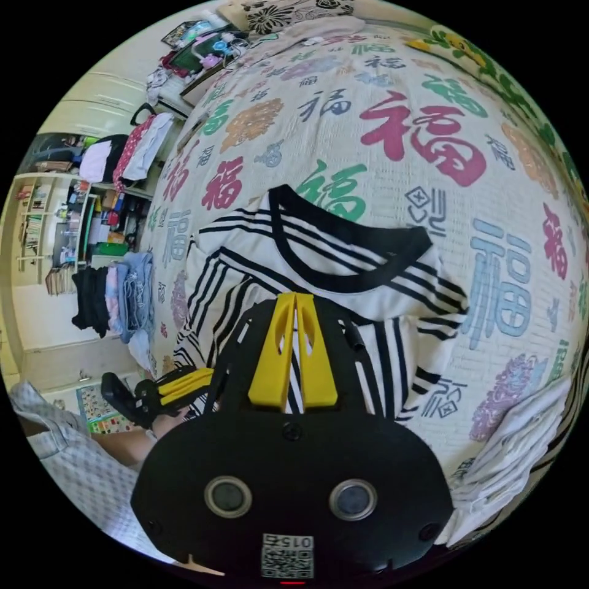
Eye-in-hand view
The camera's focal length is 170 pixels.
Find the depth of the point at (390, 216). (Unit: cm)
Answer:
Somewhere near 16.9 cm.
Find the depth of the point at (183, 253). (Unit: cm)
Answer:
Somewhere near 35.4 cm.
Find the depth of the point at (219, 333). (Unit: cm)
Answer:
Somewhere near 29.8 cm.
Find the depth of the point at (315, 223). (Unit: cm)
Answer:
Somewhere near 20.9 cm.
Find the depth of the point at (429, 250). (Unit: cm)
Answer:
Somewhere near 15.3 cm.
Find the depth of the point at (294, 172). (Unit: cm)
Answer:
Somewhere near 21.9 cm.
What's the distance to the point at (224, 248) from the camera position? (Unit: cm)
Answer:
Looks like 28.6 cm.
